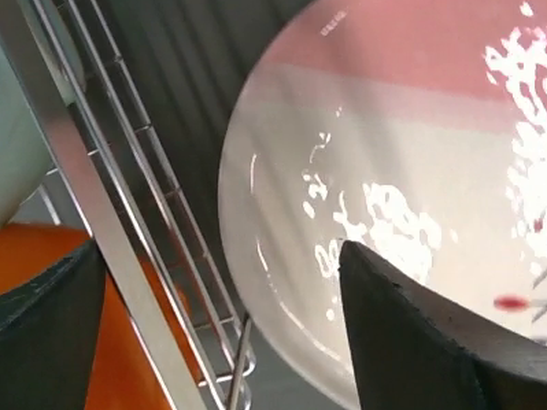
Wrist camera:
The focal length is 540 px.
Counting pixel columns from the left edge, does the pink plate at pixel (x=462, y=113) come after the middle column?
yes
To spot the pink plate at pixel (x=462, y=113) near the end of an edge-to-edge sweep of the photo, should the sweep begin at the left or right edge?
left
